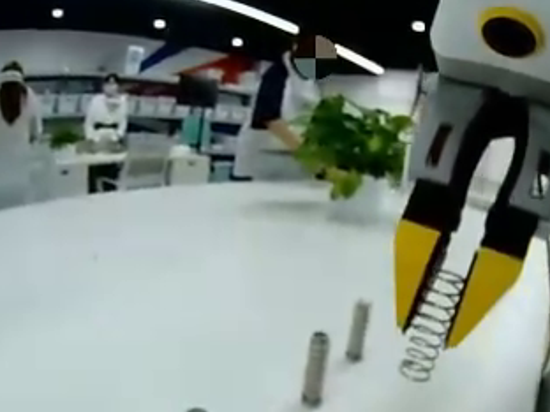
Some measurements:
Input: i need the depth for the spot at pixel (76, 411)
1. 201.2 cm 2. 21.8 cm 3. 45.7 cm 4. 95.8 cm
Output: 2
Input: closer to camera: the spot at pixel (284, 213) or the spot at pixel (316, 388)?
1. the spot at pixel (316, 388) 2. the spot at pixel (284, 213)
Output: 1
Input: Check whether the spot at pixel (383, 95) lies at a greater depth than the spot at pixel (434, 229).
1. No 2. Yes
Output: 2
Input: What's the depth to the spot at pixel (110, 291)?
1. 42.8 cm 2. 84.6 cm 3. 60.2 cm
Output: 1
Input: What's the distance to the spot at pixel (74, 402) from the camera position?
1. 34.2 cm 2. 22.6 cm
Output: 2
